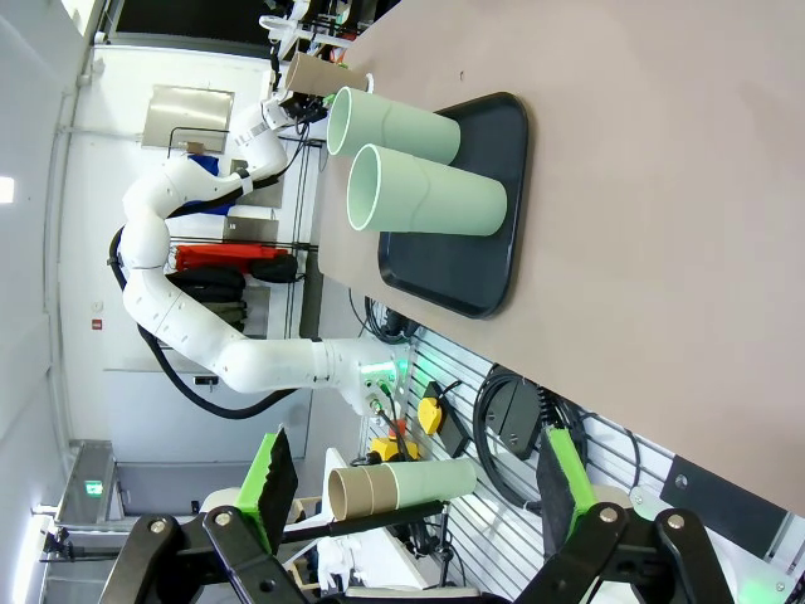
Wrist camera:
Say the depth of the mint cups. (in inches) 16.8 inches.
Tell me the width of the mint cups in the real world. (in inches) 3.0 inches.
longest dimension the mint cups
(in inches) 6.9 inches.
